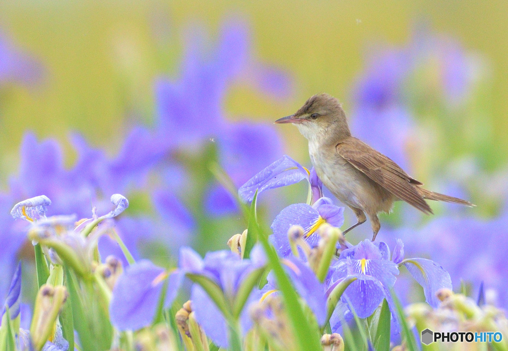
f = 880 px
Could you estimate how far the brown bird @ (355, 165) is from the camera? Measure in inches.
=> 27.9 inches
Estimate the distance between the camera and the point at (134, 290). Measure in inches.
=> 15.3 inches
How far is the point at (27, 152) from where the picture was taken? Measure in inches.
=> 24.8 inches
